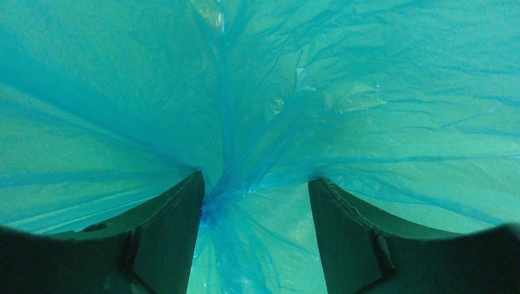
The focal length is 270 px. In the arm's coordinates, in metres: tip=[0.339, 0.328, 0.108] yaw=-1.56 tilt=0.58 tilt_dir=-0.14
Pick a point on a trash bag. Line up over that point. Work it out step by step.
Trash bag: pixel (275, 94)
Where the gripper would land: (255, 176)
Error right in the image ~ 0.011 m
Error up in the image ~ 0.045 m
Image right, in the arm's axes = (cos(yaw), sin(yaw)) = (cos(-1.56), sin(-1.56)) = (0.011, -1.000)
Image up, in the arm's axes = (-sin(yaw), cos(yaw)) = (1.000, 0.011)
Move = error right * image right + error up * image up = 0.011 * (0.011, -1.000) + 0.045 * (1.000, 0.011) = (0.045, -0.011) m
Goal = tip + move = (0.339, 0.328) + (0.045, -0.011) = (0.384, 0.317) m
Distance to move = sqrt(0.045**2 + (-0.011)**2) = 0.046 m
Lined up before moving (within 0.02 m)? 0.046 >= 0.02, so no
